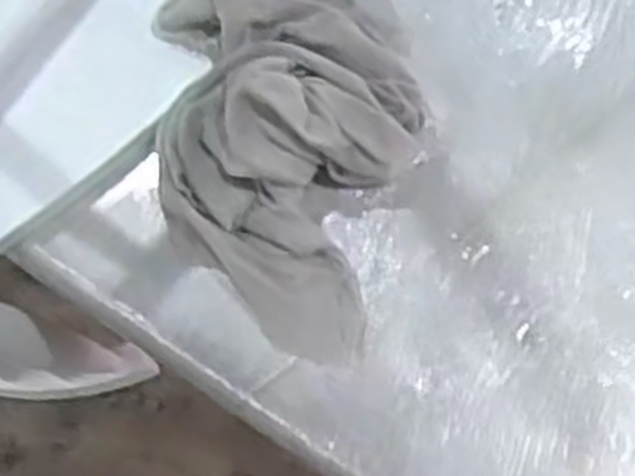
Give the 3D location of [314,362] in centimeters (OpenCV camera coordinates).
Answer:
(-0.1, 7.5, 67.1)

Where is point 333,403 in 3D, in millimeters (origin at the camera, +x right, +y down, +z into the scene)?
(10, 100, 665)

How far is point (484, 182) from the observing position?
703 millimetres

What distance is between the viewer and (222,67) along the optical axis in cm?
70.5

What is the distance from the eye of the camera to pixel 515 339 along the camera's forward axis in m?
0.666

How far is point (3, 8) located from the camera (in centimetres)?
58.8

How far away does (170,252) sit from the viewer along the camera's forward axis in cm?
70.0

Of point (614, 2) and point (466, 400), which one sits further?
point (614, 2)

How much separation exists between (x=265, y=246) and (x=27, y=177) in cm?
15.5

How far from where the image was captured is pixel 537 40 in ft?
2.436

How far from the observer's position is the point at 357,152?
26.58 inches

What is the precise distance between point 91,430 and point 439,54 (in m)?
0.832

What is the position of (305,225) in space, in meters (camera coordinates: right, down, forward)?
(-0.007, -0.008, 0.693)

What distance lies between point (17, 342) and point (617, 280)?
0.410 m

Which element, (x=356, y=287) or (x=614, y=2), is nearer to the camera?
(x=356, y=287)

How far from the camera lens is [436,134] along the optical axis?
71.2cm

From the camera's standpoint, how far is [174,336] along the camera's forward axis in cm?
69.0

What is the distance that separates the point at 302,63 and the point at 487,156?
0.133 meters

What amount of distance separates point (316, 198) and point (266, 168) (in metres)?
0.040

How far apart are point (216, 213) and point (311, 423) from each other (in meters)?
0.142
